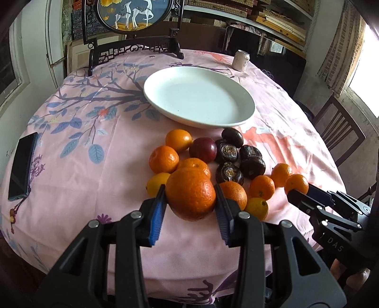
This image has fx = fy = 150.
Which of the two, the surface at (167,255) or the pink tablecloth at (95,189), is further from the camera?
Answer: pink tablecloth at (95,189)
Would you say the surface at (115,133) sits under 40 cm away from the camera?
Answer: Yes
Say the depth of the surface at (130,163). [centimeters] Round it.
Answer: 20
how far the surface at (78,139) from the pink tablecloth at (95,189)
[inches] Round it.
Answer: 5
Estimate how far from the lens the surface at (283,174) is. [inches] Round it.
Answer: 8
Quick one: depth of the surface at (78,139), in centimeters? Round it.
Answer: 21
